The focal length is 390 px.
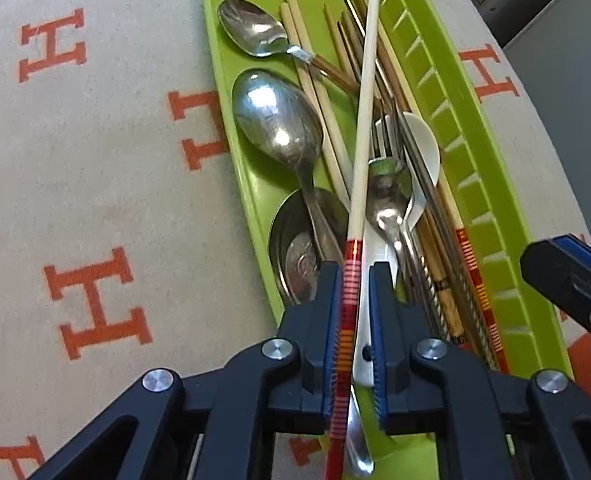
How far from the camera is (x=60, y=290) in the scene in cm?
16.3

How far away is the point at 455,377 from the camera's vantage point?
0.07 m

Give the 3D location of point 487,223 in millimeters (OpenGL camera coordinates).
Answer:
(93, 6, -175)

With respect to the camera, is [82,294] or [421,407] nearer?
[421,407]

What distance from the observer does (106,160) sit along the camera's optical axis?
0.18 metres

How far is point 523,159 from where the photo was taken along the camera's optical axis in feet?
0.71

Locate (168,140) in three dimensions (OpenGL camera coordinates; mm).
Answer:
(-64, 46, -183)

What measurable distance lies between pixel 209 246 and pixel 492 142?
13.9cm

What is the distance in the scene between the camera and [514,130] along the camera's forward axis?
21.8 centimetres

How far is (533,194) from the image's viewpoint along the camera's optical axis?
0.695 ft

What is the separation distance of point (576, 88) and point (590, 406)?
0.61 meters

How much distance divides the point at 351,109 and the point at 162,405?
0.564 ft

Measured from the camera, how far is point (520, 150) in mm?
216

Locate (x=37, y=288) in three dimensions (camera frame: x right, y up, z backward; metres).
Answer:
(-0.127, -0.030, -0.161)

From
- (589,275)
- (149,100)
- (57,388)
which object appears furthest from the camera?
(149,100)

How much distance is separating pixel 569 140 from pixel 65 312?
678 millimetres

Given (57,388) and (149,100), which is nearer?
(57,388)

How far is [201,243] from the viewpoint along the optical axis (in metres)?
0.18

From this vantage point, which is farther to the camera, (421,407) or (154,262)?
(154,262)

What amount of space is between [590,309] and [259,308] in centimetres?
13.5

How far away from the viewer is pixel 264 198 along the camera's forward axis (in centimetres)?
18.4

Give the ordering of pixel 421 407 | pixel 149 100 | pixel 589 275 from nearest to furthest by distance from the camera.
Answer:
pixel 421 407 < pixel 589 275 < pixel 149 100

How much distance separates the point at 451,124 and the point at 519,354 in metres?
0.13
